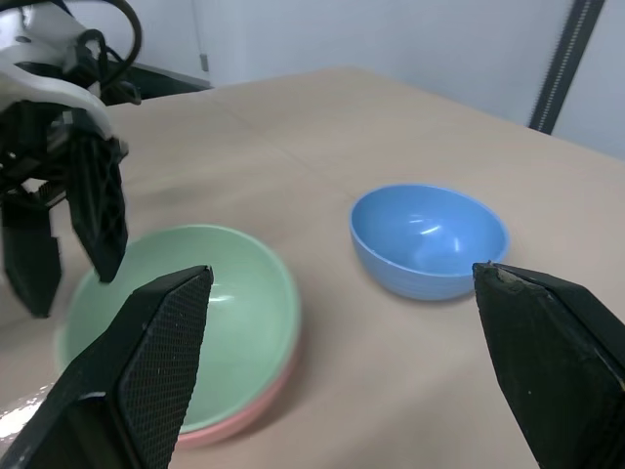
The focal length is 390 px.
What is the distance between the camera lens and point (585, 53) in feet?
2.437

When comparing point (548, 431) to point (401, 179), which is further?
point (401, 179)

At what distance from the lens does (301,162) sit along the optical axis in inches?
20.11

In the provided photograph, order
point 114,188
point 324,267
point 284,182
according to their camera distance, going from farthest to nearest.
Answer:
point 284,182
point 324,267
point 114,188

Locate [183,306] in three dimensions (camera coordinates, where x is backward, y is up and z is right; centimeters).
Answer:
(-8.1, -1.5, -2.6)

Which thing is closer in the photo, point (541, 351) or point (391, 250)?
point (541, 351)

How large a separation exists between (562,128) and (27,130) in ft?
3.075

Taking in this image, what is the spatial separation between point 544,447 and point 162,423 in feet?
0.229

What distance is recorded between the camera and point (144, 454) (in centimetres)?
6.2

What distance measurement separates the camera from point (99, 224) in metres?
0.177

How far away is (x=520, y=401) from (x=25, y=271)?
0.204 m

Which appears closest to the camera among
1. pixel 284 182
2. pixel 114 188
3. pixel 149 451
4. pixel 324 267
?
pixel 149 451

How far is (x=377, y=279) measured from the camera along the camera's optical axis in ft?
1.041

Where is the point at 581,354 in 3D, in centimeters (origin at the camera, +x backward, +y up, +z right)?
(-6.1, -1.9, 4.4)

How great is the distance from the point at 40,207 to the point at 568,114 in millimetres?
942

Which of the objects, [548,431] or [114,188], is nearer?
[548,431]

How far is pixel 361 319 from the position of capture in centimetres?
30.3

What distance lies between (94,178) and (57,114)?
3.7cm

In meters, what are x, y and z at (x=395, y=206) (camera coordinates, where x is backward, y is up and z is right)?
(-0.368, 0.026, 0.083)

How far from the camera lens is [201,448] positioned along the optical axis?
0.219 m

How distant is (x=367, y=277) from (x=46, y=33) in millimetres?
286

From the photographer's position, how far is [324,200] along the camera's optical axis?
0.438 metres

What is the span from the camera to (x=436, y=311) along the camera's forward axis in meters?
0.311
